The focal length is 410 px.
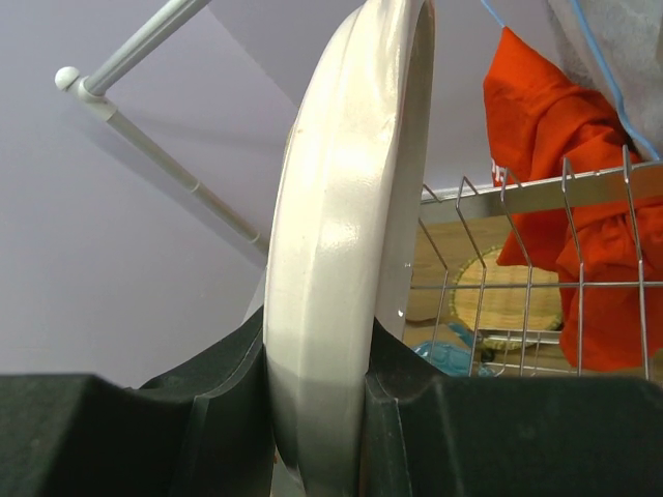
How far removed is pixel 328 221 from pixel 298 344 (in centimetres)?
2.5

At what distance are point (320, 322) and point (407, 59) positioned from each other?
0.185 feet

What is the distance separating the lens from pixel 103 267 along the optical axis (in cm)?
54.7

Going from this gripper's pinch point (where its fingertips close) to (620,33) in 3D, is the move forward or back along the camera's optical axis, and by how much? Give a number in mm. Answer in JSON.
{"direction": "forward", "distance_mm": 63}

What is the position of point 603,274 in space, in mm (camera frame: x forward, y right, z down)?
(311, 208, 17)

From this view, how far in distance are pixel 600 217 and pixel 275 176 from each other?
0.571 meters

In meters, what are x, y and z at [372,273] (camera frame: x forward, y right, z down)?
(0.077, 0.007, 0.004)

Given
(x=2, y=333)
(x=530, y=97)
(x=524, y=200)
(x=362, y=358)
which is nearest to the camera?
(x=362, y=358)

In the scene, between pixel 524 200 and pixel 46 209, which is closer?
pixel 524 200

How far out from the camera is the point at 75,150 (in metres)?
0.518

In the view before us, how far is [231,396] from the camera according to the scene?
0.068m

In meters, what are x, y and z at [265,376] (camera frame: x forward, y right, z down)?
(0.096, -0.016, 0.029)

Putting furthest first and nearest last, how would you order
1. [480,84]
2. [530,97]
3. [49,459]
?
[480,84]
[530,97]
[49,459]

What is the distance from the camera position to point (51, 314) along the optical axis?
50.4 cm

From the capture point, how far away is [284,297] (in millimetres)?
83

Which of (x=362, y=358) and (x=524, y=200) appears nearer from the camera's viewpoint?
(x=362, y=358)

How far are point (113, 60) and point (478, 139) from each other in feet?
1.818

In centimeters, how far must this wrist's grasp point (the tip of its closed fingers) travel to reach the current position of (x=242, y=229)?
50.4

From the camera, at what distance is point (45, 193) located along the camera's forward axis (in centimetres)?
49.6

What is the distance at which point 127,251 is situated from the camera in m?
0.570

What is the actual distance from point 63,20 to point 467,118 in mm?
588

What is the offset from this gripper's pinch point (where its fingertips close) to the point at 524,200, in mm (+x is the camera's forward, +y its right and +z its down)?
(115, 131, -54)

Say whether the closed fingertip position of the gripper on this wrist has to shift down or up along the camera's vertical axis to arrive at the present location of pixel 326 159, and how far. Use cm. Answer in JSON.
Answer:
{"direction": "up", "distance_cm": 3.7}

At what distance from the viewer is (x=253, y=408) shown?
84 millimetres

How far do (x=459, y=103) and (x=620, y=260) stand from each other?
43.5cm

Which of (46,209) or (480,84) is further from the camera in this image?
(480,84)

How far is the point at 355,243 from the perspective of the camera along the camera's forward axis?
0.077 meters
